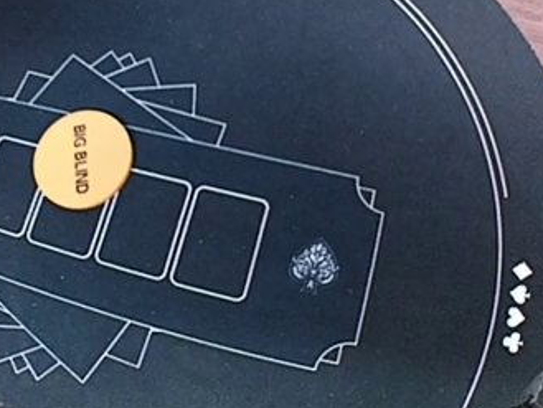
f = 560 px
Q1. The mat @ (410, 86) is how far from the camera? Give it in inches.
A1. around 10.4 in

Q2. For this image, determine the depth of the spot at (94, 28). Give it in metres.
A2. around 0.276 m

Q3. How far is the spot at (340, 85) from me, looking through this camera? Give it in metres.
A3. around 0.264 m

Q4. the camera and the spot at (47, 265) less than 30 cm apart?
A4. yes

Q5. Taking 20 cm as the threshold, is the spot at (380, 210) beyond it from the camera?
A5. yes

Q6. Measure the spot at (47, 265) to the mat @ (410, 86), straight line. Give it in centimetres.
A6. around 19.0 cm

